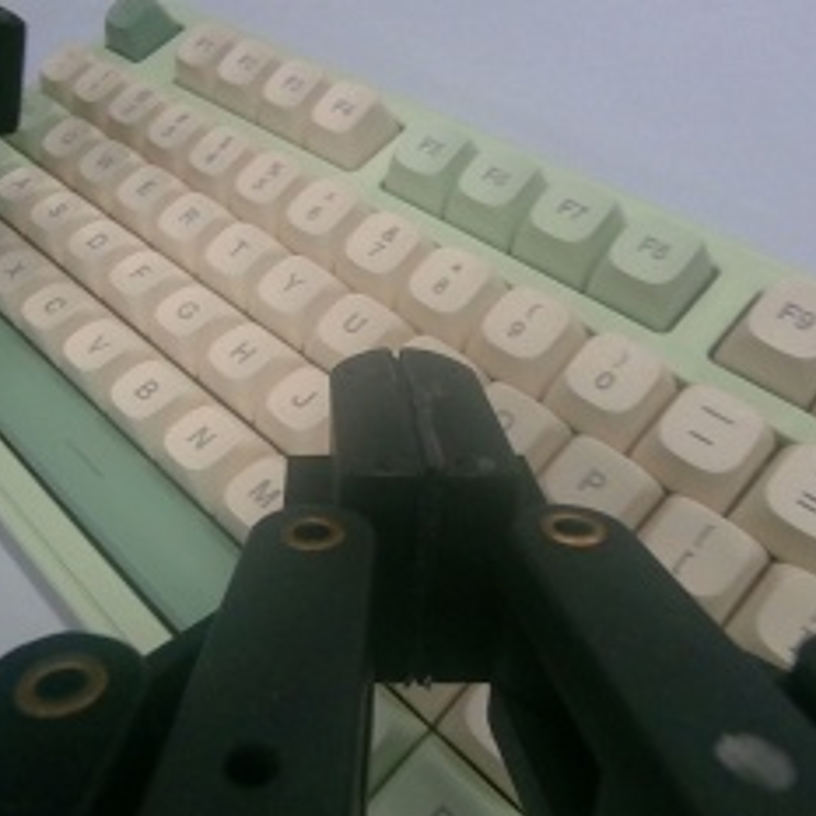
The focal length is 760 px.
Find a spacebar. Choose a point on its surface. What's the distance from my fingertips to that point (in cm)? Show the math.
Where the fingertips would meet: pixel (401, 478), depth ≈ 11.2 cm
Spacebar: pixel (159, 537), depth ≈ 14.0 cm
Forward = object depth - fingertip depth = 14.0 - 11.2 = 2.8 cm
Right of the fingertips ≈ -4.2 cm
Down from the fingertips ≈ 1.3 cm
Straight-line distance = sqrt(forward^2 + right^2 + down^2) = sqrt(2.8^2 + (-4.2)^2 + 1.3^2) = 5.2 cm
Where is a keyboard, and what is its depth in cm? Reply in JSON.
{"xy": [110, 281], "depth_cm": 17.5}
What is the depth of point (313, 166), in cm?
18.8
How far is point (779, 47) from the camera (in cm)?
23.0
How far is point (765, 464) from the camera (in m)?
0.125
